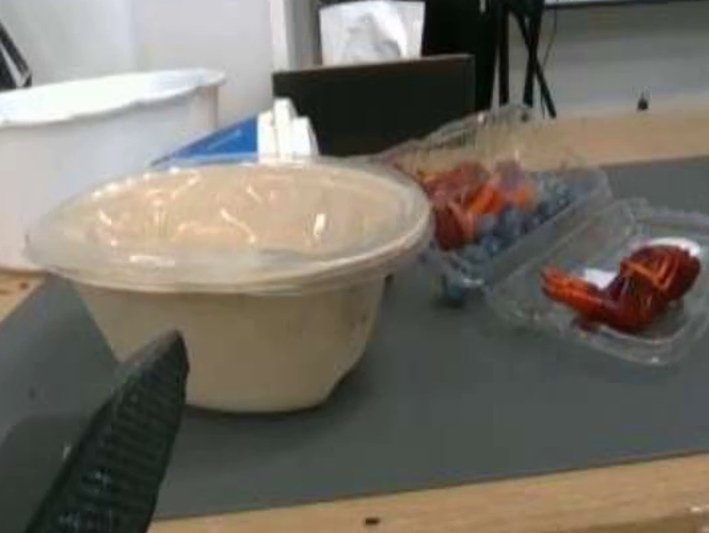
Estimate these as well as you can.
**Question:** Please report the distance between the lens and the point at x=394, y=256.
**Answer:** approximately 262 mm

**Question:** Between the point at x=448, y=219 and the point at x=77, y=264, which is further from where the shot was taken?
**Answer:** the point at x=448, y=219

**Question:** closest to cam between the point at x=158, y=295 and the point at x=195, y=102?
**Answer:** the point at x=158, y=295

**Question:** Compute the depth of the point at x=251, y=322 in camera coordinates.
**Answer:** approximately 268 mm

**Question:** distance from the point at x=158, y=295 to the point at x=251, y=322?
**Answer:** approximately 39 mm

